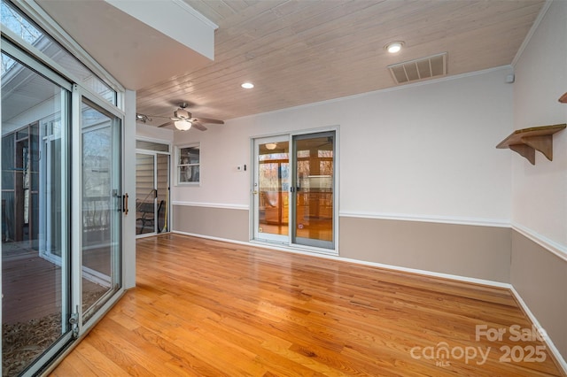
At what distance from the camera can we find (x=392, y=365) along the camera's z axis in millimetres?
1699

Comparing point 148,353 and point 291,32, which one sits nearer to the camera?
point 148,353

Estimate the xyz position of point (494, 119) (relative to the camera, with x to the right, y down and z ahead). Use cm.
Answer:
(254, -83, 296)

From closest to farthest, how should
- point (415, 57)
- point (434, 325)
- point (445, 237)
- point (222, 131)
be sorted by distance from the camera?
point (434, 325) < point (415, 57) < point (445, 237) < point (222, 131)

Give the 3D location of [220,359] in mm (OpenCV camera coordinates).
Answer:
(-450, 1218, 1749)

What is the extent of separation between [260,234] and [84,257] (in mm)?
3182

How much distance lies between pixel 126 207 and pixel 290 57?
2492 millimetres

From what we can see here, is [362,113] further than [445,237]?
Yes

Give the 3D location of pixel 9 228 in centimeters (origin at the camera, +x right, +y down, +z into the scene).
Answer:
(-169, 25, 152)

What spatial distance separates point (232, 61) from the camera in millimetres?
2828

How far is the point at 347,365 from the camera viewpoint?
67.0 inches

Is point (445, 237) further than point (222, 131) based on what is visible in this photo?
No

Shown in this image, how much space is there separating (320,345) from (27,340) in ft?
6.84

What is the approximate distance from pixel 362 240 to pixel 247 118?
3.24 meters

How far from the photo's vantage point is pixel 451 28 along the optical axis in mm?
2205

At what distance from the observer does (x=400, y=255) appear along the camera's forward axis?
11.6 feet

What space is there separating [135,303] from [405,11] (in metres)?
3.70

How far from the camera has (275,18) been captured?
82.4 inches

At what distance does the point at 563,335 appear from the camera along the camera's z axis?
66.1 inches

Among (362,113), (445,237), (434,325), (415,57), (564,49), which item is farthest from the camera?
(362,113)

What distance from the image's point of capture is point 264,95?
389cm

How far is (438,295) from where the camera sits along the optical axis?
2775 mm

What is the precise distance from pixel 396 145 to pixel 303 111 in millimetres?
1696
